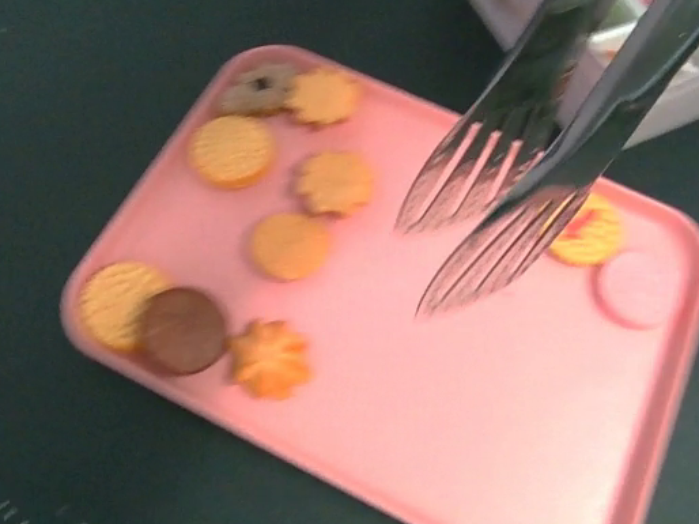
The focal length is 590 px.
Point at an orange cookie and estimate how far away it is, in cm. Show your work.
Pixel: (231, 142)
Edges: (188, 152), (274, 152)
Span in the image = 274 - 188 = 86 px
Actual span ≈ 4.9 cm
Distance from the camera = focal length · actual span / span in the image = 590 · 4.9 / 86 = 33.6 cm
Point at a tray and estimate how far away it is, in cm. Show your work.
Pixel: (480, 417)
Edges: (147, 171), (669, 432)
Span in the image = √((669 - 147)² + (432 - 171)²) = 584 px
Actual span ≈ 30.8 cm
Distance from the camera = focal length · actual span / span in the image = 590 · 30.8 / 584 = 31.1 cm
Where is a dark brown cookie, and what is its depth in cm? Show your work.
Pixel: (184, 319)
Edges: (139, 331), (226, 331)
Span in the image = 226 - 139 = 87 px
Actual span ≈ 4.1 cm
Distance from the camera = focal length · actual span / span in the image = 590 · 4.1 / 87 = 27.8 cm
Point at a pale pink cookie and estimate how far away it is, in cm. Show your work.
Pixel: (637, 281)
Edges: (604, 264), (671, 313)
Span in the image = √((671 - 604)² + (313 - 264)²) = 83 px
Actual span ≈ 4.3 cm
Distance from the camera = focal length · actual span / span in the image = 590 · 4.3 / 83 = 30.6 cm
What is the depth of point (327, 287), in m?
0.323
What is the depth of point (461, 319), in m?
0.318
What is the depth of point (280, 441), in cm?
29.4
